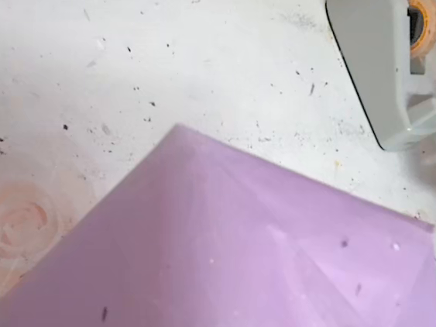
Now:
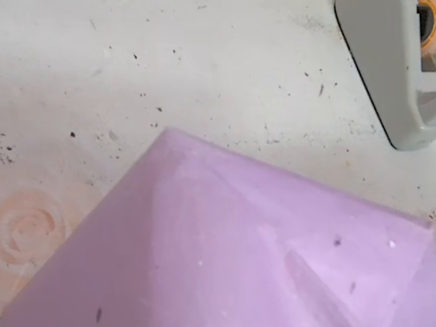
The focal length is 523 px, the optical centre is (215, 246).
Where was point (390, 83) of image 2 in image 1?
[379, 84]
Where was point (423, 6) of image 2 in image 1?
[413, 9]
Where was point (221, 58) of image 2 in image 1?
[214, 54]
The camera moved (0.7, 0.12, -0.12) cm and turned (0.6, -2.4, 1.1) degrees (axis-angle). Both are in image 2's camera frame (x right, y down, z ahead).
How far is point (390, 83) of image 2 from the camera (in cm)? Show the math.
Same point in image 1: (379, 84)
Lens distortion: small, but non-square pixels can throw off triangulation
Depth by eye: about 36.8 cm
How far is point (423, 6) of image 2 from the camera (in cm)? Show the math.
Same point in image 1: (413, 9)
Lens distortion: small, but non-square pixels can throw off triangulation
Depth by eye: about 35.9 cm
